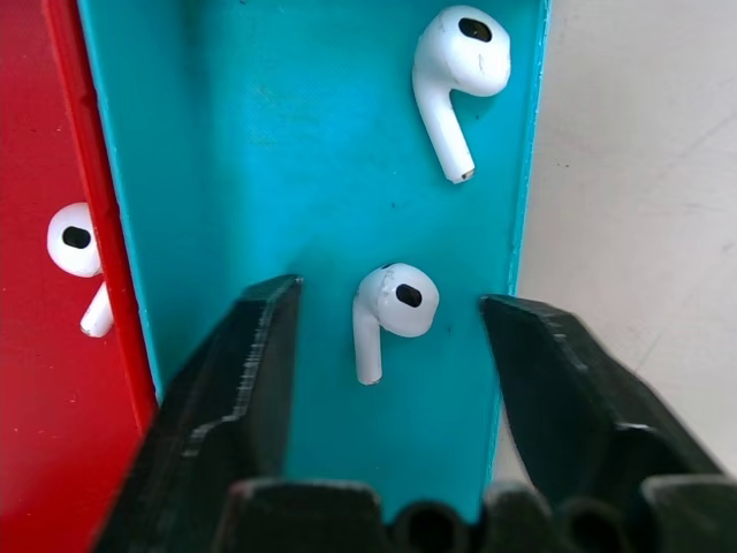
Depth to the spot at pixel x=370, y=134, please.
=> 0.096 m.
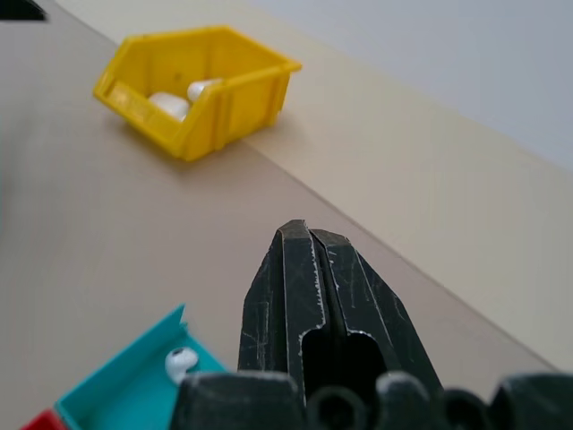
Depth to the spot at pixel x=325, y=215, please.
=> 0.331 m.
